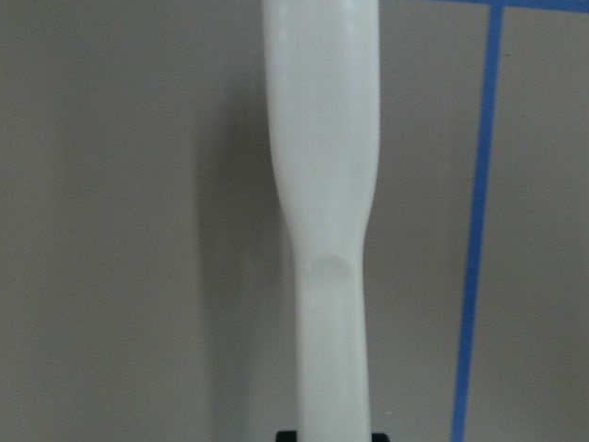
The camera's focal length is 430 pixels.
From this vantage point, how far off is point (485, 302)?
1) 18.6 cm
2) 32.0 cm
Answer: 2
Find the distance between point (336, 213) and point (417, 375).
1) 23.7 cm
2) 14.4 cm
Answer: 1
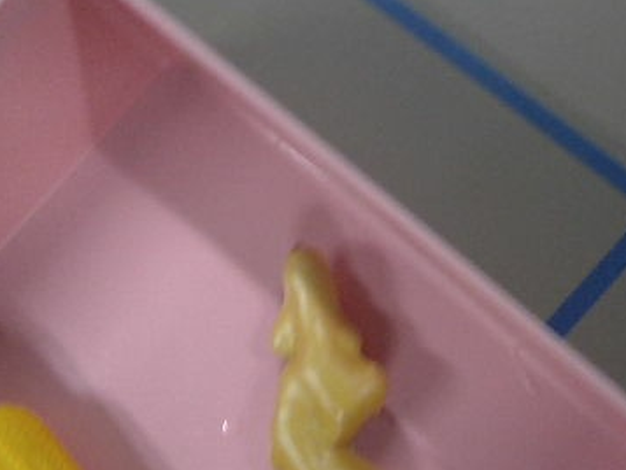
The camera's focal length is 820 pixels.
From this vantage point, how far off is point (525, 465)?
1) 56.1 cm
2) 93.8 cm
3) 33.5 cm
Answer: 3
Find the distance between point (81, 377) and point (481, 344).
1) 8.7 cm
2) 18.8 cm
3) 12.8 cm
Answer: 2
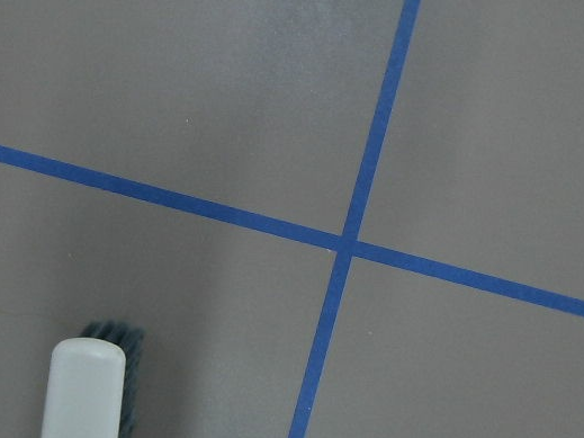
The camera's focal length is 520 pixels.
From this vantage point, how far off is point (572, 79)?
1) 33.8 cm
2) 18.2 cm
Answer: 1
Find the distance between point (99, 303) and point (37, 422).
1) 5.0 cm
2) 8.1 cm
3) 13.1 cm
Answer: 2
